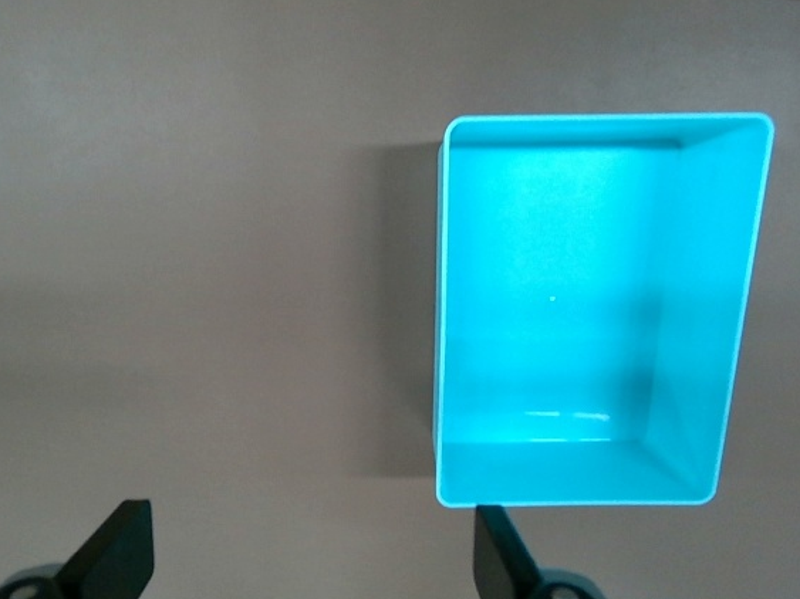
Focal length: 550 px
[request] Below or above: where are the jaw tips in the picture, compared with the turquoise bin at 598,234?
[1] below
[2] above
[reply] 1
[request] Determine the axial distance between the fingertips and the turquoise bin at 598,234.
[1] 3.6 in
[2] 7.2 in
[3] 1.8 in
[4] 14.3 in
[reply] 4
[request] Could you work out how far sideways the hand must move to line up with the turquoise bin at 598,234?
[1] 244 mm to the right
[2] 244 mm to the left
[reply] 1
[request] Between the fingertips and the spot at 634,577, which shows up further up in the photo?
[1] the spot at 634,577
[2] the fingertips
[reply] 2
